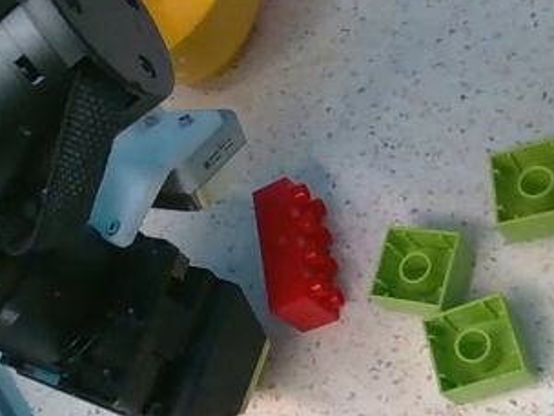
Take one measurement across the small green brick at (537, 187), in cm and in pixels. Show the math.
Physical size ≈ 3.5 cm
Endpoints: (529, 146), (548, 236)
Apparent size = √((548 − 529)² + (236 − 146)²) = 92 px
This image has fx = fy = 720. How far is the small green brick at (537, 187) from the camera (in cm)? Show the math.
Depth = focal length × physical size / apparent size = 720 × 3.5 / 92 = 27.4 cm
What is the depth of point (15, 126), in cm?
16.7
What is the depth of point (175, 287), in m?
0.269
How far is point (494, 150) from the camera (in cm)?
30.6
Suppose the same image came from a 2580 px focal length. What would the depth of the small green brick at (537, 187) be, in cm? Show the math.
Depth = focal length × physical size / apparent size = 2580 × 3.5 / 92 = 98.2 cm
